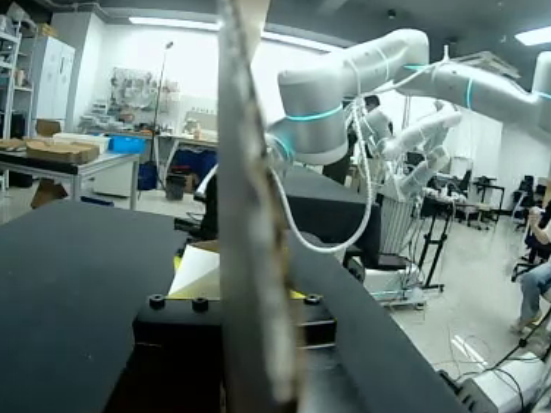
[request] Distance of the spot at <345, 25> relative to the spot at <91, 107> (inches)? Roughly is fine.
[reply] Approximately 164 inches
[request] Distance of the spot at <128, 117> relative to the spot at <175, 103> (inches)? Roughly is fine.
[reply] Approximately 30 inches
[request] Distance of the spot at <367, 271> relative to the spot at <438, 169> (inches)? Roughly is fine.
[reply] Approximately 29 inches
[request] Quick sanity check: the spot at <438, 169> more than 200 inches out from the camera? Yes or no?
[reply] No
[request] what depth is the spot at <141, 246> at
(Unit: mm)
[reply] Approximately 538 millimeters
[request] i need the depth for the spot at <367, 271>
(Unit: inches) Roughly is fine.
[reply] Approximately 67 inches
